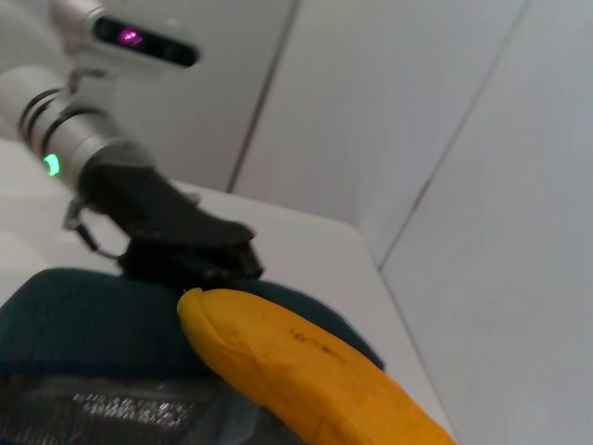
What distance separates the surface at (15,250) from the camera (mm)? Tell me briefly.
In this image, the depth of the surface at (15,250) is roughly 558 mm.
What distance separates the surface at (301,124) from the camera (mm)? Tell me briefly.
Measured from the camera, the surface at (301,124) is 1125 mm away.
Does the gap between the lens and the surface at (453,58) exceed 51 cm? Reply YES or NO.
YES.
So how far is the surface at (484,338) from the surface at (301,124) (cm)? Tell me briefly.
As the crow flies, the surface at (484,338) to the surface at (301,124) is 66.9 cm.
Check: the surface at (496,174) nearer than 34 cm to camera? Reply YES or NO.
NO.
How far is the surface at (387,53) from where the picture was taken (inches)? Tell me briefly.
The range from the camera to the surface at (387,53) is 32.7 in.
